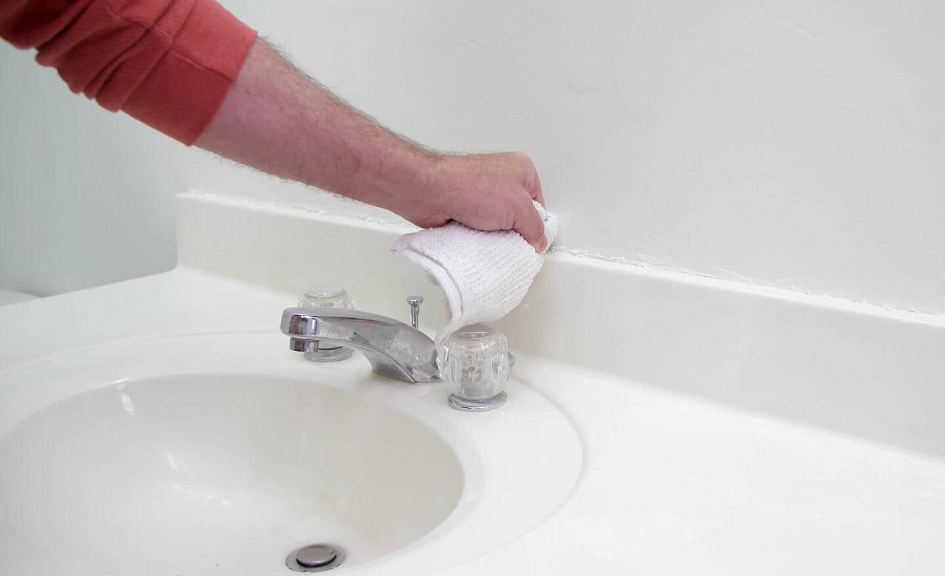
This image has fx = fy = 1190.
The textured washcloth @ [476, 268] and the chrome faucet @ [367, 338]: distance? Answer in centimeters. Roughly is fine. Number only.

12

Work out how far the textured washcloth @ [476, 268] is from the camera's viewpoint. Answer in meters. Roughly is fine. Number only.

0.88

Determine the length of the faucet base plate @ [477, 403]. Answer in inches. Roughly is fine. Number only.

2

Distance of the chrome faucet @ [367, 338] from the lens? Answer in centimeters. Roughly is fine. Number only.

94

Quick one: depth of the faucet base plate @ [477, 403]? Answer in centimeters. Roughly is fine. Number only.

93

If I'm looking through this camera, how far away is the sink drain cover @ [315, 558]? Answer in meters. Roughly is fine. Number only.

0.93

